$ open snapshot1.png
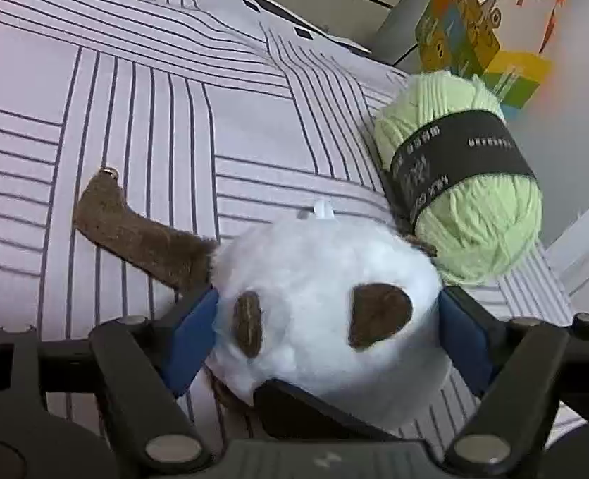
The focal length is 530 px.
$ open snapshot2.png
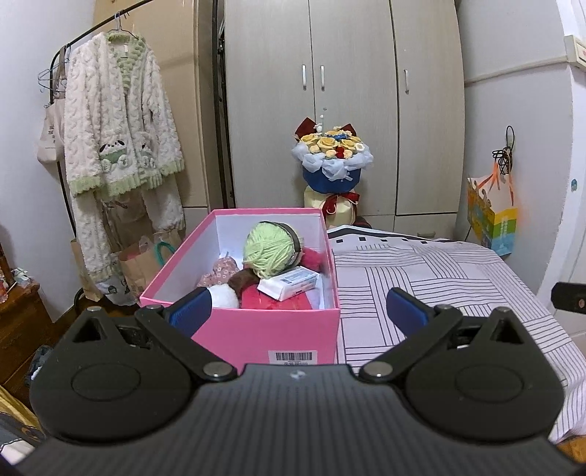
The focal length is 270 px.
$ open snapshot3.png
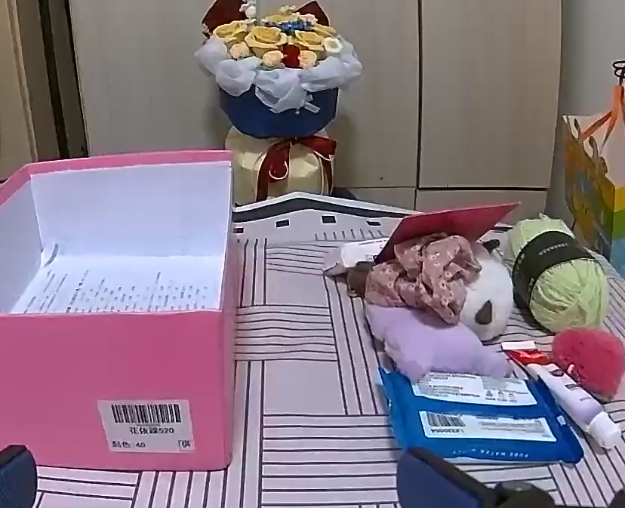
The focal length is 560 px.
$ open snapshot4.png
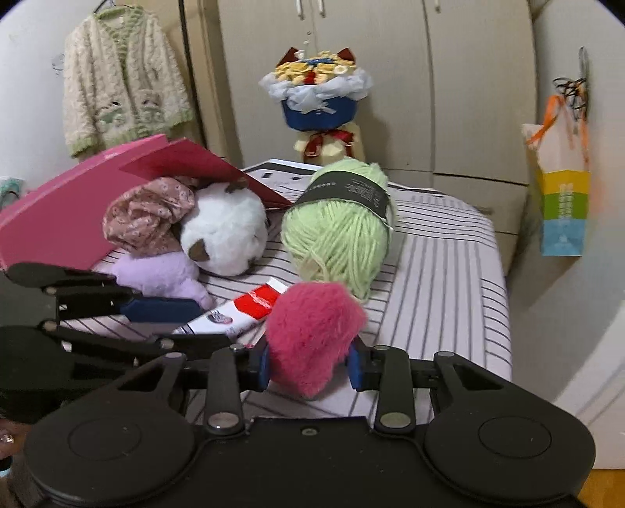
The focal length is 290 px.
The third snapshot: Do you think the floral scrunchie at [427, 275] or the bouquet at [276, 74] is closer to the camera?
the floral scrunchie
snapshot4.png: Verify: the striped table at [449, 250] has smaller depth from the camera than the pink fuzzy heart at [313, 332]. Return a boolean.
false
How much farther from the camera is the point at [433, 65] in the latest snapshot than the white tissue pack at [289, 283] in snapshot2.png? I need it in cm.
28.3 cm
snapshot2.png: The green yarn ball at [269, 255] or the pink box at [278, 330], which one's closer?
the pink box
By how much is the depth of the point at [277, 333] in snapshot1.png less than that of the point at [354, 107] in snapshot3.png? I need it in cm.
100.9 cm
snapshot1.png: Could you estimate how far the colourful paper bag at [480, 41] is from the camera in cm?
64.4 cm
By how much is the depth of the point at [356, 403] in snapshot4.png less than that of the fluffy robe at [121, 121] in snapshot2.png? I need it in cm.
66.0 cm
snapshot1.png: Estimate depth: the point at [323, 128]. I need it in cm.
30.1 cm
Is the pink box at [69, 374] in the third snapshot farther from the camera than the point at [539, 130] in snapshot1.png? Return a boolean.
false
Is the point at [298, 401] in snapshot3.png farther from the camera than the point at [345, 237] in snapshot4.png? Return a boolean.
true
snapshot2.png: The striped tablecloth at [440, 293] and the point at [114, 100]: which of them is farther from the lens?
the point at [114, 100]
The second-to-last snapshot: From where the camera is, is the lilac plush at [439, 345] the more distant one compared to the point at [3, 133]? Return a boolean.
false
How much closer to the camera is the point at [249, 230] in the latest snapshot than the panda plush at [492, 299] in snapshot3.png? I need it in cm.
20.1 cm
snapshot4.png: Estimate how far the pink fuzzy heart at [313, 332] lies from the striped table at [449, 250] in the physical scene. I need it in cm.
18.3 cm
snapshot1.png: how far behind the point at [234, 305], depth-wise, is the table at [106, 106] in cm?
7.6 cm
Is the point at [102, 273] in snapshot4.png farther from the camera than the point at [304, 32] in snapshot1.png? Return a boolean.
false
